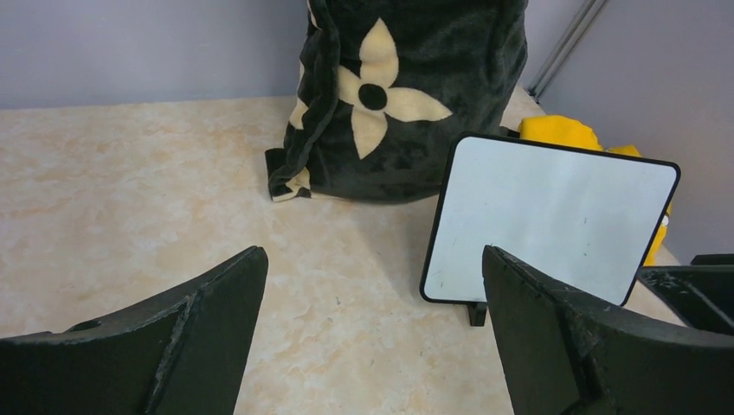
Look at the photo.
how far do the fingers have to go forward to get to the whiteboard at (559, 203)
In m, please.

~0.206 meters.

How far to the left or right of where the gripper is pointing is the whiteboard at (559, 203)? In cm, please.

Right: 22.0 centimeters.

